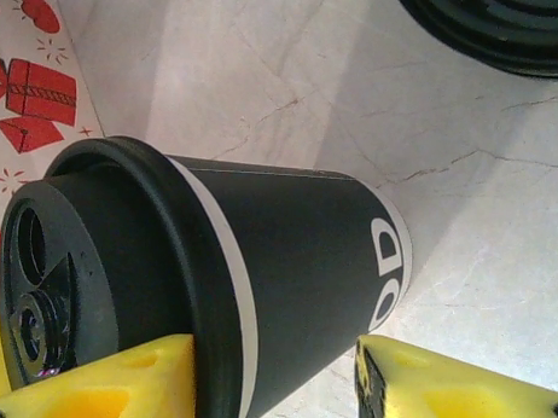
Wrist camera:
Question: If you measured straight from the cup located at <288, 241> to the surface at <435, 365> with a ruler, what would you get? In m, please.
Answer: ~0.044 m.

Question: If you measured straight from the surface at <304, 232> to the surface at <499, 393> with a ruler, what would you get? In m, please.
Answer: ~0.057 m.

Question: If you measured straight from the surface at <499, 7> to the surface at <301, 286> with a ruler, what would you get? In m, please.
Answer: ~0.087 m.

